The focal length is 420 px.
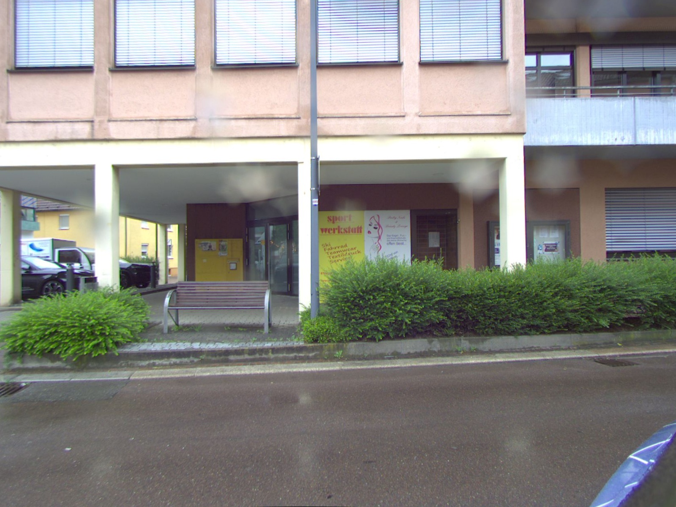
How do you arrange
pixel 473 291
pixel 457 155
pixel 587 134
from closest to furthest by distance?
pixel 473 291 < pixel 457 155 < pixel 587 134

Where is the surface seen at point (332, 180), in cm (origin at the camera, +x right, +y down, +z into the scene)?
(-16, -179, 1069)

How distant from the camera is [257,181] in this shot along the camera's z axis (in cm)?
1042

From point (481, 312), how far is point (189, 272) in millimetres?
9974

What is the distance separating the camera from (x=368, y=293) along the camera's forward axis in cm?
639

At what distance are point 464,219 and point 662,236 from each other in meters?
5.05

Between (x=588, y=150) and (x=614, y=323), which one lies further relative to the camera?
(x=588, y=150)

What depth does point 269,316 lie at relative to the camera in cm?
839

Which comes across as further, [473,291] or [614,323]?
[614,323]

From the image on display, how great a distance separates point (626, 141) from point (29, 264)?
600 inches

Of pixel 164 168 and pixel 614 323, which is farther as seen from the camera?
pixel 164 168

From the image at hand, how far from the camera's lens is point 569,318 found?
727cm

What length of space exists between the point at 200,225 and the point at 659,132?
12363mm

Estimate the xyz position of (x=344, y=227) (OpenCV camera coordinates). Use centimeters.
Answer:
(14, -63, 1084)

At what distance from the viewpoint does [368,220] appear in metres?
10.9

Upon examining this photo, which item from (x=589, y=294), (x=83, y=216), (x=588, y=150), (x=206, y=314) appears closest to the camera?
(x=589, y=294)

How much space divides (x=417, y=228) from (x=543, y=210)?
3.12m

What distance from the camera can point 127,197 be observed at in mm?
12535

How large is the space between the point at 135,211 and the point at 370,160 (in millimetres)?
11728

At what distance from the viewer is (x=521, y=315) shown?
712 cm

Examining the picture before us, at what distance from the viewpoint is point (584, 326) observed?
24.2ft

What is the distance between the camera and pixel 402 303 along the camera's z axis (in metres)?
6.44

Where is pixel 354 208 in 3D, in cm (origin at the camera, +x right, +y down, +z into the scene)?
(40, -113, 1085)
